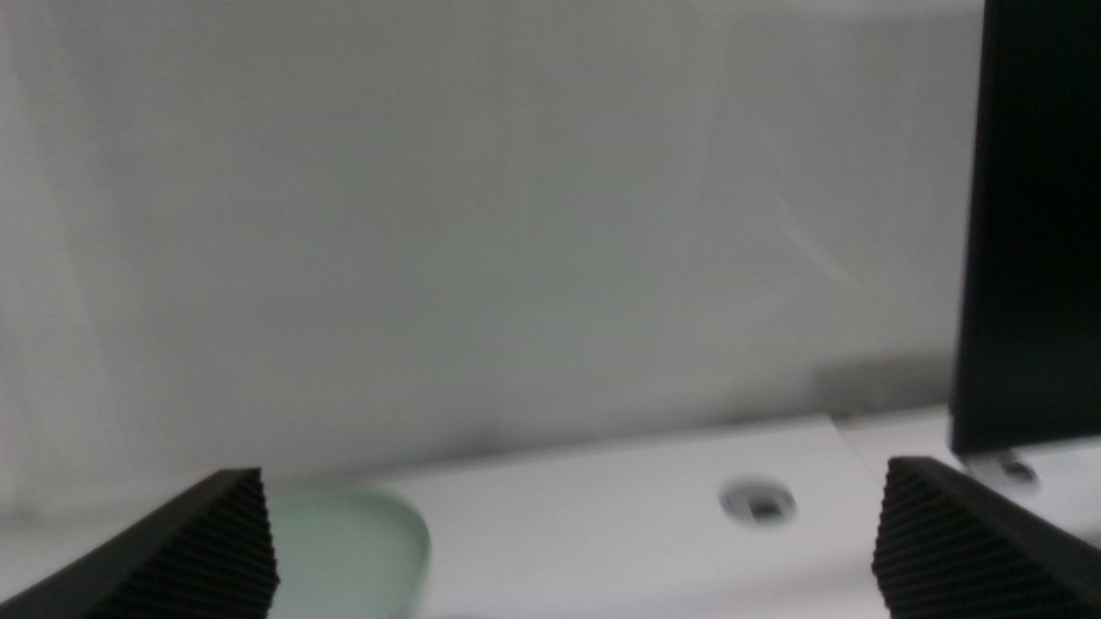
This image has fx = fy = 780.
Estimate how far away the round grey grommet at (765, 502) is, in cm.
59.0
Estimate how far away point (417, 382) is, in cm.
66.0
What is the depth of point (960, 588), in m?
0.099
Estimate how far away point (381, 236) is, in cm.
60.6
